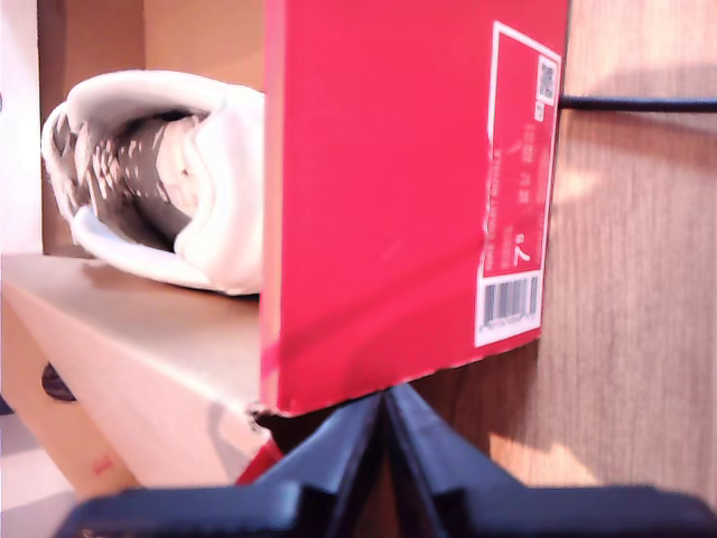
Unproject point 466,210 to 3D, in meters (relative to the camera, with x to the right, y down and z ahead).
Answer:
(0.025, -0.018, 0.131)

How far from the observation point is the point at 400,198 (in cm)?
11.3

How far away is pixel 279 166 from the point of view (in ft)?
0.299

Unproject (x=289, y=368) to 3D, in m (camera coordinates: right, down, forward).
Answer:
(-0.016, 0.017, 0.097)

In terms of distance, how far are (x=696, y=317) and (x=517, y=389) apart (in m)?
0.062

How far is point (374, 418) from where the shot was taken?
10.8cm

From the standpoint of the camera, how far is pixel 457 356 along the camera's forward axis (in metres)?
0.135

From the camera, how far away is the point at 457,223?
128 mm

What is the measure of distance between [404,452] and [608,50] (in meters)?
0.136

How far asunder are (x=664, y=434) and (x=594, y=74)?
11.1cm

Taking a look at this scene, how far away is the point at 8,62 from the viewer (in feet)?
1.061

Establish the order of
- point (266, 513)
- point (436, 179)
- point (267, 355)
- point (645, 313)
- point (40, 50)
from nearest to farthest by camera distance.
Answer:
point (266, 513), point (267, 355), point (436, 179), point (645, 313), point (40, 50)

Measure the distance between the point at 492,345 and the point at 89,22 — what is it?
36.2 centimetres

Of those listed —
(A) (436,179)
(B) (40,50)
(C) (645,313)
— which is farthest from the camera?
(B) (40,50)

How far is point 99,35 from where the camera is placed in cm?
35.4

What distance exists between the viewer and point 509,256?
14.8 cm

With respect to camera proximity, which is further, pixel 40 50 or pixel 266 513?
pixel 40 50

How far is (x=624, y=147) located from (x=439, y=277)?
0.077 m

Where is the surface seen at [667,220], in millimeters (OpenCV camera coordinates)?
(85, -17, 147)

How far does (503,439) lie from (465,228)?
0.093 meters

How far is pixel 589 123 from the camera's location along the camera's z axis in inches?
6.33

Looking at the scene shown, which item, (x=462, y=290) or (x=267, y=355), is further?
(x=462, y=290)
